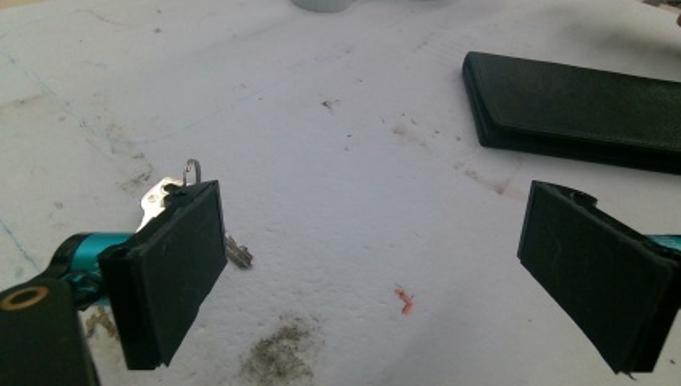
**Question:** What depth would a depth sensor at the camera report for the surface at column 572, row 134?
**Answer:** 210 mm

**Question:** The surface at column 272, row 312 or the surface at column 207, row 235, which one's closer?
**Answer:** The surface at column 207, row 235

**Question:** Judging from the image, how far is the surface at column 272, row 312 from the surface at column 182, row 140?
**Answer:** 113 mm

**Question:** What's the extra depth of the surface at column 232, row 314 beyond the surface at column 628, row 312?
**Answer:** 69 mm

